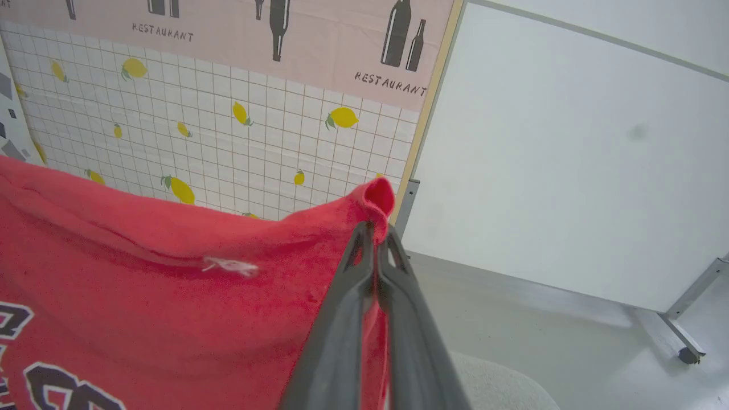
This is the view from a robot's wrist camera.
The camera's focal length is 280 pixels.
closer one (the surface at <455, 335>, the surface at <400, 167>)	The surface at <400, 167>.
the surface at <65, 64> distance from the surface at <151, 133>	12.1 inches.
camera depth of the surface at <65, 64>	30.4 inches.
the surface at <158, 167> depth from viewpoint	35.2 inches.
